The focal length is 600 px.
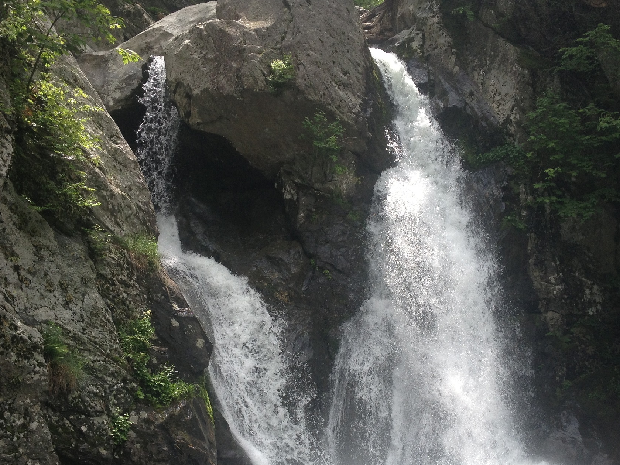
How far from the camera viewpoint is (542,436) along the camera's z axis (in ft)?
41.3

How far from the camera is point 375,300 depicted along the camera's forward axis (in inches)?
528

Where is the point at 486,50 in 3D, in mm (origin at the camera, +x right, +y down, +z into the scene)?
(4828, -4948, 16653)

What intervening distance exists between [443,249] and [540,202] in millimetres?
2572

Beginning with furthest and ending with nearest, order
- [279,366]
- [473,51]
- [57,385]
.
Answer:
[473,51] → [279,366] → [57,385]

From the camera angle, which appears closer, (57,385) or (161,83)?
(57,385)

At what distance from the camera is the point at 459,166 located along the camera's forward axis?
51.2 ft

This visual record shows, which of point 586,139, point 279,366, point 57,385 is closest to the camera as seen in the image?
point 57,385

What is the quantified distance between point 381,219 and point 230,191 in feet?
12.3

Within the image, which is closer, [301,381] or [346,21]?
[301,381]

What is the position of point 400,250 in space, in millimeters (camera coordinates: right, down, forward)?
(2108, 421, 14082)

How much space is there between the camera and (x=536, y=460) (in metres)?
12.1

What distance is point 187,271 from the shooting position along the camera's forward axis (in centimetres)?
1178

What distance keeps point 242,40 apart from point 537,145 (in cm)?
730

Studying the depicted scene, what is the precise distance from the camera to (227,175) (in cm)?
1494

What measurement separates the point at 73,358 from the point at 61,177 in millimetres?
2737

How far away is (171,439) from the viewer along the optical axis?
8447 mm

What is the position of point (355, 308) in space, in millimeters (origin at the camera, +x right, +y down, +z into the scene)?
(994, 1678, 13213)

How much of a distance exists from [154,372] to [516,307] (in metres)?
8.55

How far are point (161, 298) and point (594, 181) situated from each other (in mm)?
10701

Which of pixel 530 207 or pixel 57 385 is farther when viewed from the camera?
pixel 530 207

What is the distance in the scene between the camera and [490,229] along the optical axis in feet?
47.8

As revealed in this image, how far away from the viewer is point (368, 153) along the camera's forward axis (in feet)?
49.6
